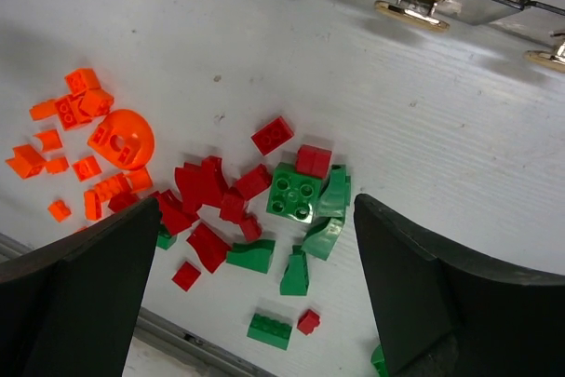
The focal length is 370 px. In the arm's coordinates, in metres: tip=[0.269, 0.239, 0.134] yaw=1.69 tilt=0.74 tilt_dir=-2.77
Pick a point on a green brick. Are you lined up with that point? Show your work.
Green brick: at (295, 191)
Going straight down, the gripper lands at: (294, 162)
Error right in the image ≈ 0.001 m
Error up in the image ≈ -0.018 m
Image right, in the arm's axes = (cos(yaw), sin(yaw)) = (cos(1.69), sin(1.69)) = (-0.119, 0.993)
Image up, in the arm's axes = (-sin(yaw), cos(yaw)) = (-0.993, -0.119)
Move = error right · image right + error up · image up = 0.001 · (-0.119, 0.993) + (-0.018) · (-0.993, -0.119) = (0.018, 0.003) m
Goal = tip + move = (0.269, 0.239) + (0.018, 0.003) = (0.287, 0.242) m
Distance to move = √(0.018² + 0.003²) = 0.018 m
Lined up (within 0.02 m)? 0.018 < 0.02, so yes
